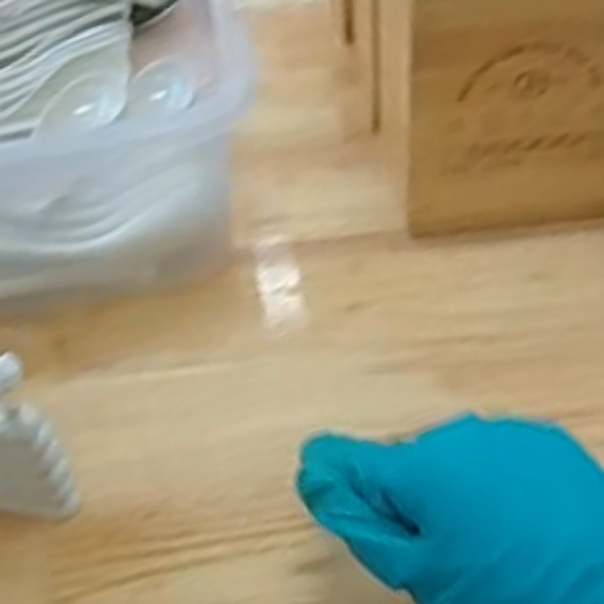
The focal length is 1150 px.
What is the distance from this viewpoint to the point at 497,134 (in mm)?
569

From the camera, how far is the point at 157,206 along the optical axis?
1.832 ft

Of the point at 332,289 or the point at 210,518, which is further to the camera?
the point at 332,289

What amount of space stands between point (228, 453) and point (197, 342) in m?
0.067

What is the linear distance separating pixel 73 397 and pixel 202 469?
75 millimetres

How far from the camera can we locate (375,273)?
589mm

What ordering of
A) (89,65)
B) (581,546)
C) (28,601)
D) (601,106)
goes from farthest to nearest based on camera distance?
1. (89,65)
2. (601,106)
3. (28,601)
4. (581,546)

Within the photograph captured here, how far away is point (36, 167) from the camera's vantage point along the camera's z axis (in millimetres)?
509

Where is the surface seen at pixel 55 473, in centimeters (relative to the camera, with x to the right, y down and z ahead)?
(-10.2, 7.0, 48.1)

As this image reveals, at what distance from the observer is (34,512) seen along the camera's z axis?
493mm

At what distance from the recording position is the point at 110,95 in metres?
0.632

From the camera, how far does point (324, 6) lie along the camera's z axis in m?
0.803

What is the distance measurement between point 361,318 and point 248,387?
0.067 m

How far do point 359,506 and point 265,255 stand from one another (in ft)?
0.658

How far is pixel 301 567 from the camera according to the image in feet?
1.566

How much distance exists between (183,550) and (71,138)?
0.613 ft

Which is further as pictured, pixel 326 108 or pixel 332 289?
pixel 326 108

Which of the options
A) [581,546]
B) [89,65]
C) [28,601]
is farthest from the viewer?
[89,65]

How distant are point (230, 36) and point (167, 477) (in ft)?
0.691

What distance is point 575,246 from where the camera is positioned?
0.597m

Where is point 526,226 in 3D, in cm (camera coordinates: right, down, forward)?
(11.7, -4.0, 60.5)

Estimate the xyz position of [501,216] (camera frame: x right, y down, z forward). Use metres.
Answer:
(0.103, -0.044, 0.600)

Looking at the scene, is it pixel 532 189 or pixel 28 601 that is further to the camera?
pixel 532 189
